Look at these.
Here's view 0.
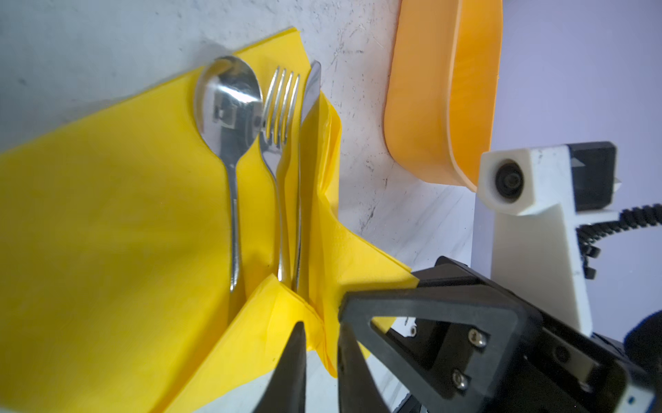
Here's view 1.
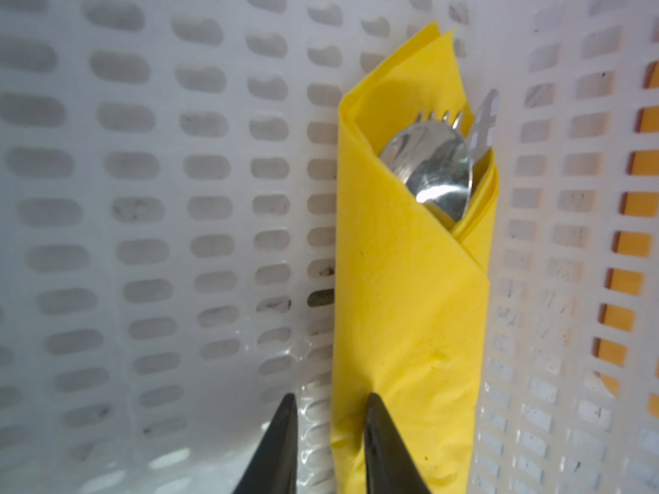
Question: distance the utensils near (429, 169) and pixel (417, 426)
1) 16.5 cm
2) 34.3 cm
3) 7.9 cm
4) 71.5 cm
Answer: 3

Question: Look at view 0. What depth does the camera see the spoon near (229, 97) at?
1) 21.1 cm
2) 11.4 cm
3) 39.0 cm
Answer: 2

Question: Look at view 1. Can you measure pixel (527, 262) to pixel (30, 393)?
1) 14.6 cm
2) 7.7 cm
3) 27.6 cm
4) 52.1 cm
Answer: 1

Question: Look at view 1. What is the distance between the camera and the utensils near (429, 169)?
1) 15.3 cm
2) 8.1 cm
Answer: 2

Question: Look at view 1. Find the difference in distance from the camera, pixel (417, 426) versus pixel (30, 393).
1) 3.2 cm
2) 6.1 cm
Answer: 1

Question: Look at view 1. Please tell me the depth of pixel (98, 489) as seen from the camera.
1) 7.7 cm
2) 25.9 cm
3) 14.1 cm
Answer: 1

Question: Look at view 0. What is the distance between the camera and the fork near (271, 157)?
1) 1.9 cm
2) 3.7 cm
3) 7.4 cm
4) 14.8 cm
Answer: 4

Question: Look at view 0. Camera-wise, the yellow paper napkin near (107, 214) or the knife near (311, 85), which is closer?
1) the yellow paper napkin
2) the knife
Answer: 1

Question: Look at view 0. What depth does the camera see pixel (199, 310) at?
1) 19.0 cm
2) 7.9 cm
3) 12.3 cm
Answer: 3

